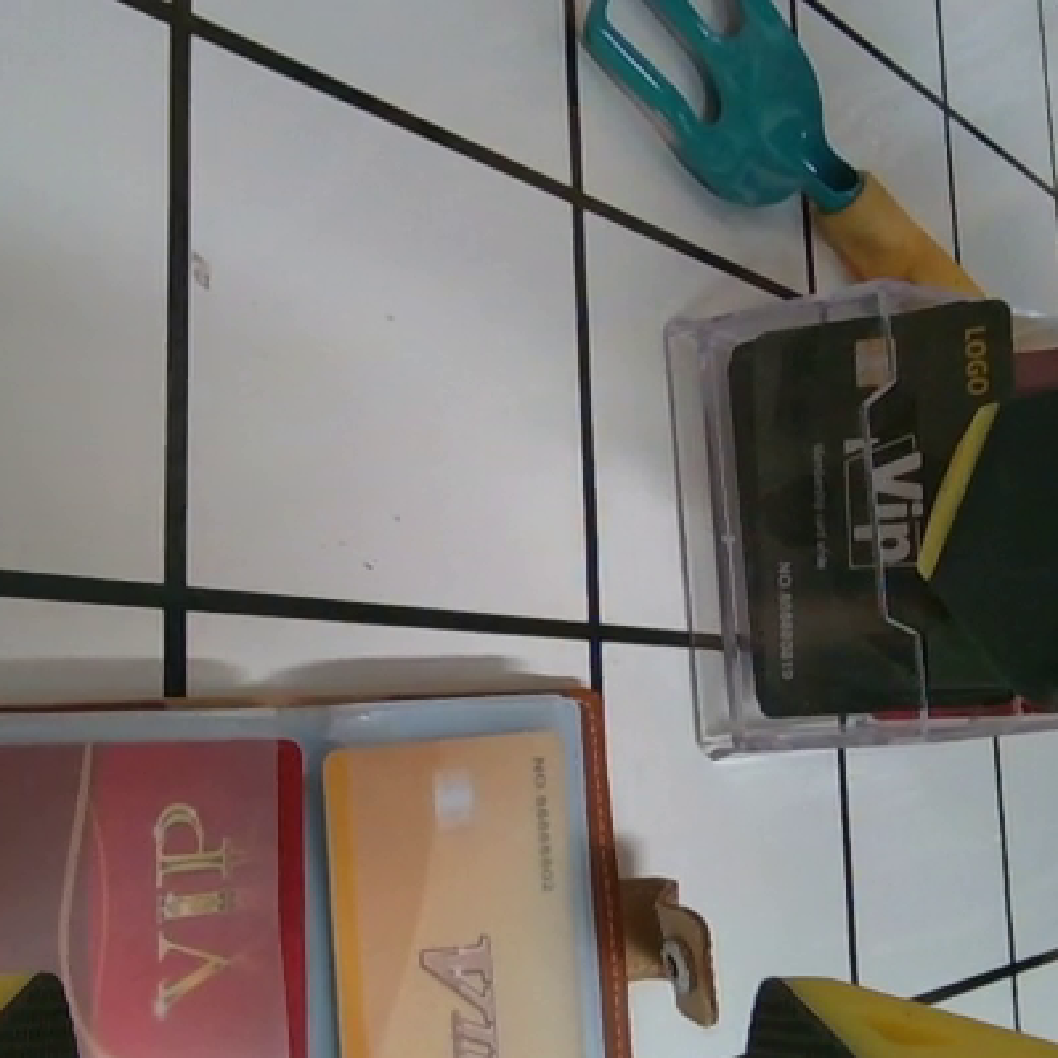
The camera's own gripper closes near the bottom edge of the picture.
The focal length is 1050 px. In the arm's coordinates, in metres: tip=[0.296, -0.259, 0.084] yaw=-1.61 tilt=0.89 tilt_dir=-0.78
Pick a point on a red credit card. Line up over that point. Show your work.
Red credit card: at (125, 868)
Going straight down, the gripper lands at: (108, 947)
Error right in the image ≈ 0.003 m
Error up in the image ≈ 0.011 m
Image right, in the arm's axes = (cos(yaw), sin(yaw)) = (cos(-1.61), sin(-1.61)) = (-0.039, -0.999)
Image up, in the arm's axes = (-sin(yaw), cos(yaw)) = (0.999, -0.039)
Move = error right * image right + error up * image up = 0.003 * (-0.039, -0.999) + 0.011 * (0.999, -0.039) = (0.011, -0.003) m
Goal = tip + move = (0.296, -0.259) + (0.011, -0.003) = (0.307, -0.262) m
Distance to move = sqrt(0.011^2 + (-0.003)^2) = 0.011 m
Lined up already (within 0.02 m)? 0.011 < 0.02, so yes
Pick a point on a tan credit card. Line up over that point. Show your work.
Tan credit card: at (457, 894)
Going straight down, the gripper lands at: (108, 947)
Error right in the image ≈ 0.064 m
Error up in the image ≈ 0.004 m
Image right, in the arm's axes = (cos(yaw), sin(yaw)) = (cos(-1.61), sin(-1.61)) = (-0.039, -0.999)
Image up, in the arm's axes = (-sin(yaw), cos(yaw)) = (0.999, -0.039)
Move = error right * image right + error up * image up = 0.064 * (-0.039, -0.999) + 0.004 * (0.999, -0.039) = (0.002, -0.064) m
Goal = tip + move = (0.296, -0.259) + (0.002, -0.064) = (0.298, -0.323) m
Distance to move = sqrt(0.002^2 + (-0.064)^2) = 0.064 m
Lined up already (within 0.02 m)? 0.064 >= 0.02, so no
